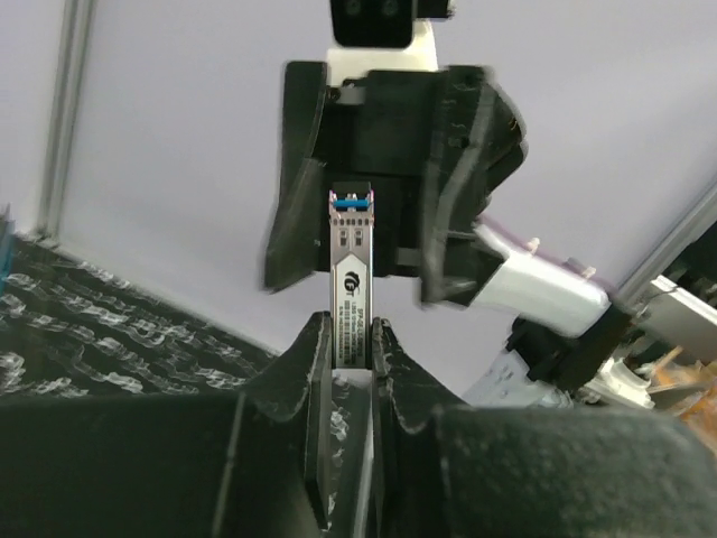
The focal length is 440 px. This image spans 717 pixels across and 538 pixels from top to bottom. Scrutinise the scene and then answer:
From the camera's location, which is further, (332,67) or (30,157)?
(30,157)

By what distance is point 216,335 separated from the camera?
2.688 ft

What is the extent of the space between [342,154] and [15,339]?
65.6 centimetres

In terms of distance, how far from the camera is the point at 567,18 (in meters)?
0.62

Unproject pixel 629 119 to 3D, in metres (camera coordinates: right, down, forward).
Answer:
(0.413, -0.236, 0.663)

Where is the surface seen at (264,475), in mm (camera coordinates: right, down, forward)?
(-11, 22, 48)

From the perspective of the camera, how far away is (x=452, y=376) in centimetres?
92.2

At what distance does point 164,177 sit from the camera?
2.628 ft

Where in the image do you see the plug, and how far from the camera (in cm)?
(351,286), 13.8 cm

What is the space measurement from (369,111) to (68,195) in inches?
33.21

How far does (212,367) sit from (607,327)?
604 mm

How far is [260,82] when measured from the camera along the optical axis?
0.71 m

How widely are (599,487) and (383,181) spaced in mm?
197

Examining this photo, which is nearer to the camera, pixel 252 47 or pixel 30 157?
pixel 252 47

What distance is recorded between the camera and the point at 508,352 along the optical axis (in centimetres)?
54.3

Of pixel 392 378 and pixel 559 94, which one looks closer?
pixel 392 378

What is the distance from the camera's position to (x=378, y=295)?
857 mm

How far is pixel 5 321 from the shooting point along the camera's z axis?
644mm
